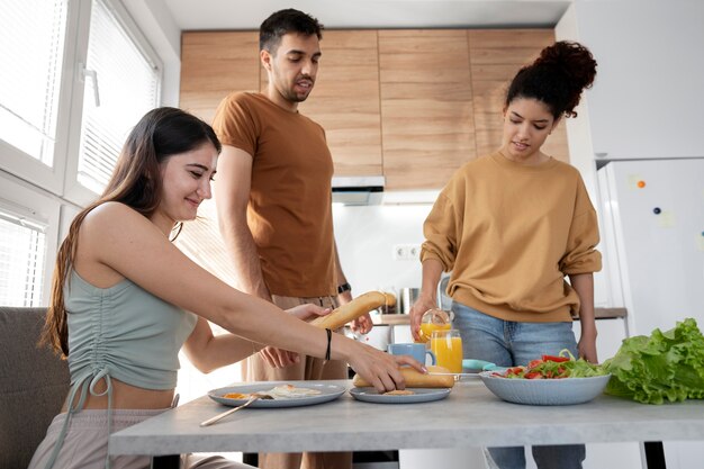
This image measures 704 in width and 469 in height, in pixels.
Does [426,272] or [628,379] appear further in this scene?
[426,272]

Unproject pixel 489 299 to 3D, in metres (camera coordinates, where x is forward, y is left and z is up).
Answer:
(1.37, -0.35, -0.17)

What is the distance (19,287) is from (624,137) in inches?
113

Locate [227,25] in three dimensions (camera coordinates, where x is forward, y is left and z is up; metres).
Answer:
(3.22, 0.74, 1.25)

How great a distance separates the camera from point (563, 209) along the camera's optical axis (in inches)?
57.4

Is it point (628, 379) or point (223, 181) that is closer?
point (628, 379)

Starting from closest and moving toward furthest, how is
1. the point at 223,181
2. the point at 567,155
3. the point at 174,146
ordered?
1. the point at 174,146
2. the point at 223,181
3. the point at 567,155

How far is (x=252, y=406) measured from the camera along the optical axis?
29.8 inches

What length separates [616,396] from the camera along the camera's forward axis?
81 centimetres

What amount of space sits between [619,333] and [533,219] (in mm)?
1489

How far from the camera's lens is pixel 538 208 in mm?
1448

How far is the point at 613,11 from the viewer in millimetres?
3057

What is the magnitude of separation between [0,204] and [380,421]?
4.75 ft

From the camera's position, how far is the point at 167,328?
95cm

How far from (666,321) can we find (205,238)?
2350 mm

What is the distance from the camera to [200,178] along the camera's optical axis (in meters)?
1.10

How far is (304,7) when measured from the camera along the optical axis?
3.14m

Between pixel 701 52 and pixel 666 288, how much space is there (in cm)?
142

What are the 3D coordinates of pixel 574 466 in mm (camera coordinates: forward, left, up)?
(1189, -491, -512)

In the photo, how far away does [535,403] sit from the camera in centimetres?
72

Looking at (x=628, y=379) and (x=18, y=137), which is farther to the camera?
(x=18, y=137)

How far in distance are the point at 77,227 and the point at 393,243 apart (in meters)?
2.50

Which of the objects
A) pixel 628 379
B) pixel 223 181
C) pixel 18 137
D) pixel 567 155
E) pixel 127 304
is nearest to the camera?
pixel 628 379
